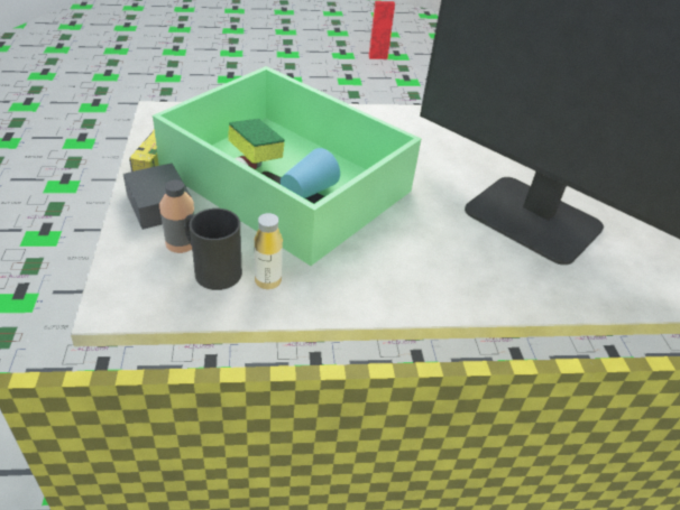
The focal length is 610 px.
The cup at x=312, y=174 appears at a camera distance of 1.107 meters.
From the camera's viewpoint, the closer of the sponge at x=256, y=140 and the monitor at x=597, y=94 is the monitor.
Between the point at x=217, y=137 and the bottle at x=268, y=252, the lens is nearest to the bottle at x=268, y=252.
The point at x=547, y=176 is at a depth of 1.099 meters.
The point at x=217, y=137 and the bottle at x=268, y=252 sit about 0.448 meters from each other.
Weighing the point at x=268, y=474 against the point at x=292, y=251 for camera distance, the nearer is the point at x=268, y=474.
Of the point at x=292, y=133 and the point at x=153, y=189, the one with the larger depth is the point at x=292, y=133.
